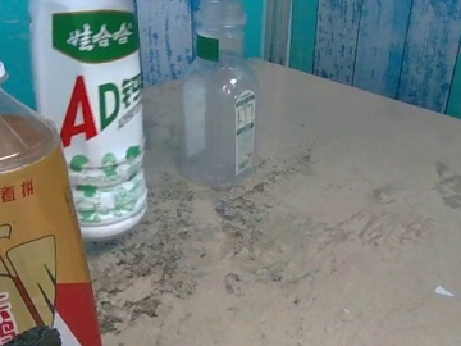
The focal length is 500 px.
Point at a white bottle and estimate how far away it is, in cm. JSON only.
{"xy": [87, 80], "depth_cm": 27.1}
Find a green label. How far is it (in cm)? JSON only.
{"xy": [96, 36], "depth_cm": 26.3}
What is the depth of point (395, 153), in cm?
55.7
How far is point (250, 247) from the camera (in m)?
0.387
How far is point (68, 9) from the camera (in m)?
0.253
